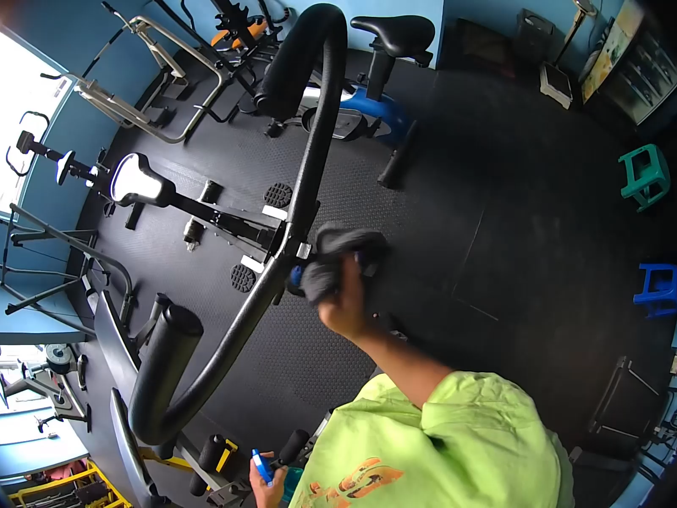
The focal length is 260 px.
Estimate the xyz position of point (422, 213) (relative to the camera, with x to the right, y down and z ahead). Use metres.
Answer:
(0.435, -0.209, 1.288)

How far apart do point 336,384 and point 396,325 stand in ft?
1.42

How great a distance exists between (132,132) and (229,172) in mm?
1523

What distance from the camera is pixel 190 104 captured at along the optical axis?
1620 millimetres

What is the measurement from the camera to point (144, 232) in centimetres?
154.2

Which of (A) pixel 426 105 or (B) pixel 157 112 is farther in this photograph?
(B) pixel 157 112

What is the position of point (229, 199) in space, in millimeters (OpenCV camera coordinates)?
(-661, -332, 1470)

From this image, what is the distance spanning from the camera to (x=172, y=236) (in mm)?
1506

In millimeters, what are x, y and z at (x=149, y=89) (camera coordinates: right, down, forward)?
(-1866, -1664, 1693)

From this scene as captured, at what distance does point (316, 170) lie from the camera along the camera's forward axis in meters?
0.37

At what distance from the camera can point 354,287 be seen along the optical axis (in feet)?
1.15

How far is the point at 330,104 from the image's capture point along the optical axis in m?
0.36

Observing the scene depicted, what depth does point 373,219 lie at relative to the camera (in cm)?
130.4

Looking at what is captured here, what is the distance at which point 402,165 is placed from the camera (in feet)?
4.29

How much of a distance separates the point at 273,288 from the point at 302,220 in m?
0.10

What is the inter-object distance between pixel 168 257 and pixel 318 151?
1.56 metres

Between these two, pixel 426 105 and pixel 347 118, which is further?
pixel 426 105

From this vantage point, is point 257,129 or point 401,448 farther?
point 257,129

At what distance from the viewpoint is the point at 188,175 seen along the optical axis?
153.6cm

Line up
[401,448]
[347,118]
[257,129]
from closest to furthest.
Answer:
[401,448] < [347,118] < [257,129]

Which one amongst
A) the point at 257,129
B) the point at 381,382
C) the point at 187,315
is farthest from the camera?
the point at 257,129

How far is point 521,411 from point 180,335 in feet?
1.00

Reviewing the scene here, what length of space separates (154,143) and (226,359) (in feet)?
7.11
